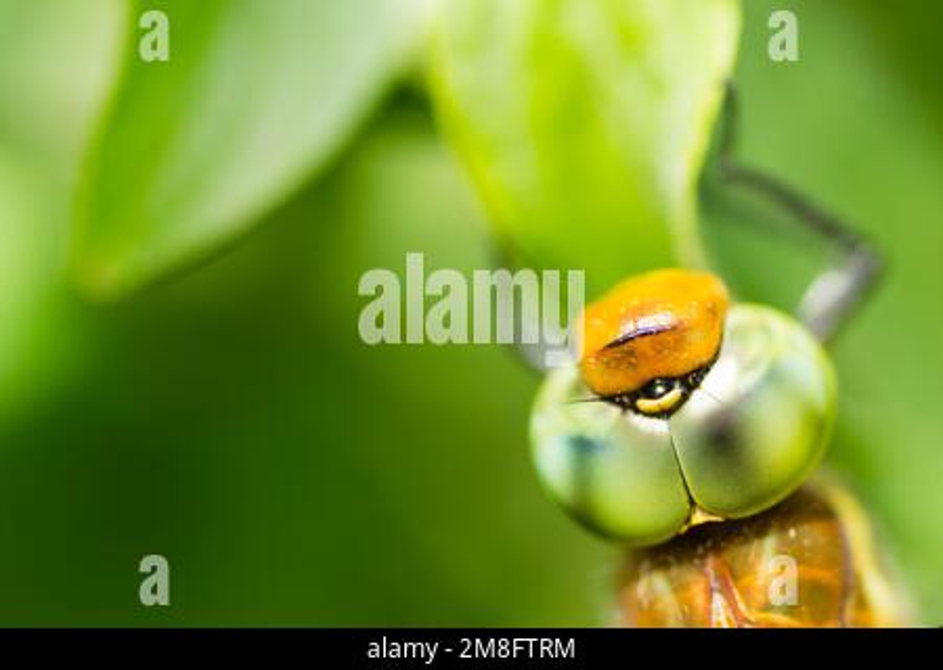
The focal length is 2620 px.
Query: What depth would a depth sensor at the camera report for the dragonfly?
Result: 7.7 cm or so.
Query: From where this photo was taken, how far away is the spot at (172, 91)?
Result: Its depth is about 8.4 cm.
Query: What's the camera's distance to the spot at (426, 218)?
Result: 9.9 cm from the camera.
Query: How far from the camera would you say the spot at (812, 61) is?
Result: Maybe 9.6 cm.
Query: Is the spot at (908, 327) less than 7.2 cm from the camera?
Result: no
